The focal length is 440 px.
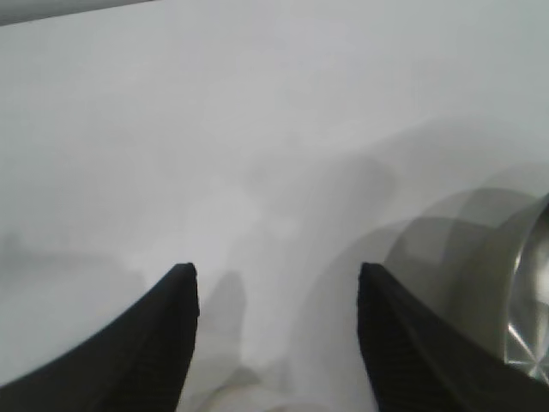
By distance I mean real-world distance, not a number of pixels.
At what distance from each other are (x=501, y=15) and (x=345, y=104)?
185mm

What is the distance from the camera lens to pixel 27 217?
0.22m

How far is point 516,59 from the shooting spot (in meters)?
0.36

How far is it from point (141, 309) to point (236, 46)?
0.22 metres

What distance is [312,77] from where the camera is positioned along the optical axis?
0.968 ft

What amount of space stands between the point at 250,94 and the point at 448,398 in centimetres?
23.3

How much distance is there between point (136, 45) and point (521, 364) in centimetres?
29.7

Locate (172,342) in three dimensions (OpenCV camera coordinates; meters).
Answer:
(-0.024, 0.032, 0.098)

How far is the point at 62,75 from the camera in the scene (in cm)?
24.2

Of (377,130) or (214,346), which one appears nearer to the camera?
(214,346)

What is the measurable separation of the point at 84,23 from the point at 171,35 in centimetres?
4.9

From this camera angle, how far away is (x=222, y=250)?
24.2 cm

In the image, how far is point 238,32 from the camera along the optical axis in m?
0.29

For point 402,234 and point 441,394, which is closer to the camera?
point 441,394

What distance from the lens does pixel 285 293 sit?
0.809 feet

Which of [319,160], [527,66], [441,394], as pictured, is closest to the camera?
[441,394]

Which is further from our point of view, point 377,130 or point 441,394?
point 377,130

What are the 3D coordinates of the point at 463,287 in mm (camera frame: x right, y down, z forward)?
(106, 54, 259)

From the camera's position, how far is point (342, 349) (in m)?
0.25

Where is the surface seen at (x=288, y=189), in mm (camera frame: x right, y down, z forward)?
(5, -3, 266)

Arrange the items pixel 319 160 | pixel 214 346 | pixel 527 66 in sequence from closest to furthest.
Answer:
1. pixel 214 346
2. pixel 319 160
3. pixel 527 66

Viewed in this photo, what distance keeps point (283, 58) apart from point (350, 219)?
0.11 meters

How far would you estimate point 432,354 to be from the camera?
7.8 cm
